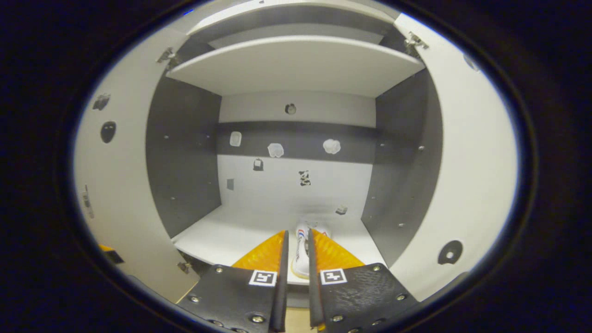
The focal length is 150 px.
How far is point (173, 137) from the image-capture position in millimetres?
243

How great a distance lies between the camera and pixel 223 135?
0.431 metres

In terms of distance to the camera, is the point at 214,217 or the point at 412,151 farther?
the point at 214,217

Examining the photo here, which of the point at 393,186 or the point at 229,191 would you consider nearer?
the point at 393,186

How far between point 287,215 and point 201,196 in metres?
0.281

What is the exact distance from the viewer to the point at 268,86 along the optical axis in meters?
0.350

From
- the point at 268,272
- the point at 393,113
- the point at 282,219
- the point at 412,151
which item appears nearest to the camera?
the point at 268,272

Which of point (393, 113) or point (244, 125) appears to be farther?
point (244, 125)

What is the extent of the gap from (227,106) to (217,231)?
0.433m

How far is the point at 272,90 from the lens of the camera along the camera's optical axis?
1.263ft

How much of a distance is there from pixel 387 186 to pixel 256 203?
396 millimetres

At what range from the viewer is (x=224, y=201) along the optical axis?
48.4cm

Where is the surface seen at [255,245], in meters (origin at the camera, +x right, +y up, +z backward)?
(-0.098, -0.203, -0.299)

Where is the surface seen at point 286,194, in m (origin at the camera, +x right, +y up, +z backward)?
(-0.035, -0.087, -0.453)

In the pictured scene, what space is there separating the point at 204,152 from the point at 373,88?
0.514 meters

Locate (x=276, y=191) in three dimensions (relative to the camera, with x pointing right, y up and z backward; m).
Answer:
(-0.063, -0.075, -0.453)

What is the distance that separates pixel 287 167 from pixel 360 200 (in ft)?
0.850

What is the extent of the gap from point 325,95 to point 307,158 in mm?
225

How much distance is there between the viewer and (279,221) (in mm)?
425

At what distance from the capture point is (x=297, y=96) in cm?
39.0

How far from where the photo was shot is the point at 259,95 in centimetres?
39.8

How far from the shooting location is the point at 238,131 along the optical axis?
42.5cm

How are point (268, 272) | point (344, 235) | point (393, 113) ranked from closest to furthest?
point (268, 272) → point (393, 113) → point (344, 235)
